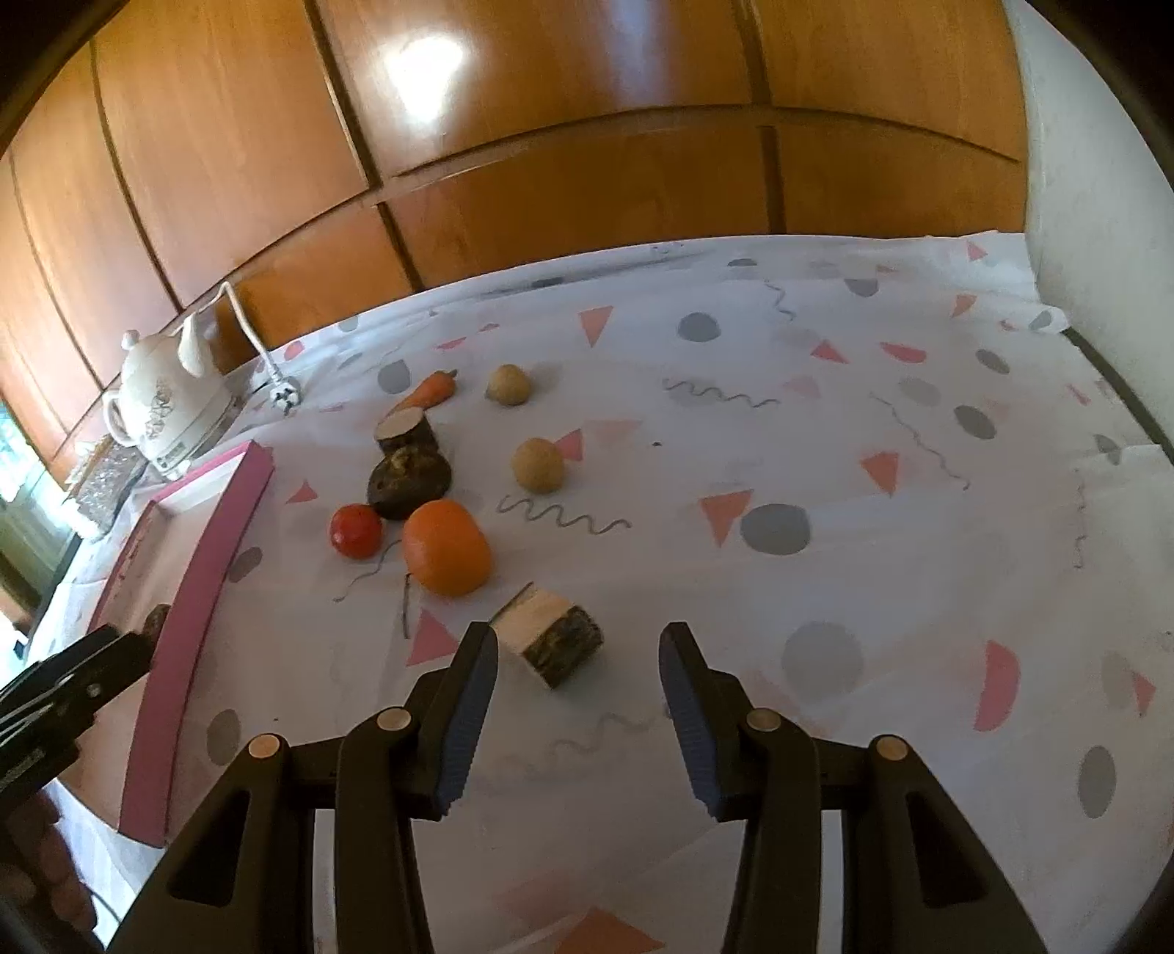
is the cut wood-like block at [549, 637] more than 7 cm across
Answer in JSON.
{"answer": false}

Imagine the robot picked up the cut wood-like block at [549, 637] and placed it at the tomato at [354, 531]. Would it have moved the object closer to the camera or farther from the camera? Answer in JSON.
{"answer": "farther"}

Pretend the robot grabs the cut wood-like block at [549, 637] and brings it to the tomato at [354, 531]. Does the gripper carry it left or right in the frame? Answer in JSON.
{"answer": "left"}

